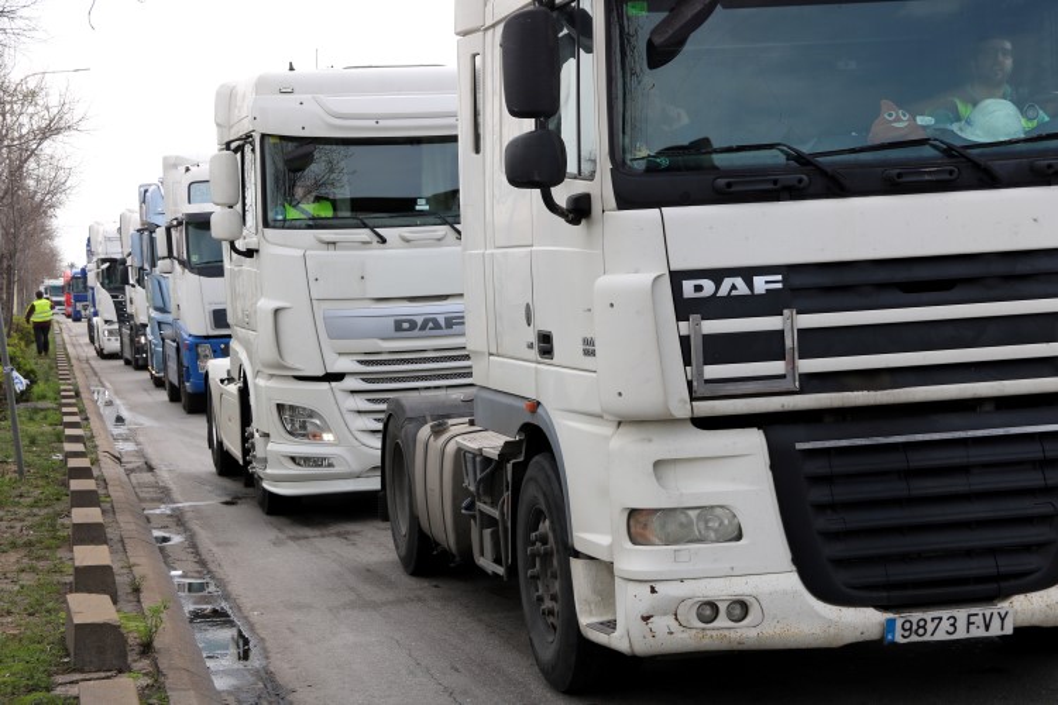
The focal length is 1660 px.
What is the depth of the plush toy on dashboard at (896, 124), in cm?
618.0
